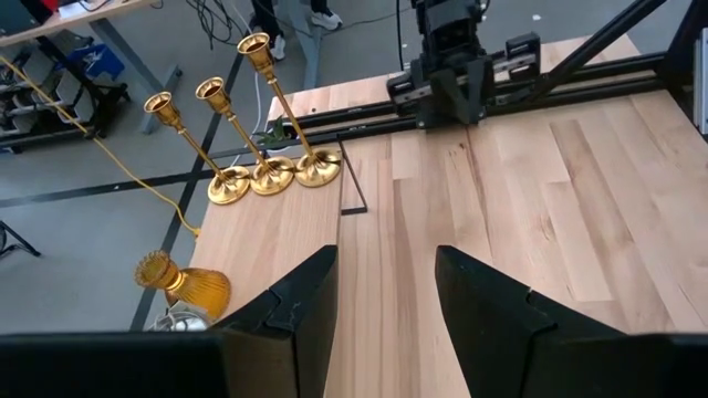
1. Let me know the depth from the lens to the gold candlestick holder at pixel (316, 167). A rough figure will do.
0.49 m
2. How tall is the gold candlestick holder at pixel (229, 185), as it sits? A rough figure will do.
0.29 m
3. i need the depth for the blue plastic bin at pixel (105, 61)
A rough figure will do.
2.77 m
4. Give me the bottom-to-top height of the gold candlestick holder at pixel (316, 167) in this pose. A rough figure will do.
0.33 m
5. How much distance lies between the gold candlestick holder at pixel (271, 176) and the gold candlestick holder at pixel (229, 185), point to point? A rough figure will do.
0.06 m
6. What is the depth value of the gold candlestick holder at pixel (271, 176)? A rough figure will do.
0.50 m
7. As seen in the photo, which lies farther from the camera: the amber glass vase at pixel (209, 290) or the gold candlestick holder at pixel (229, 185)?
the gold candlestick holder
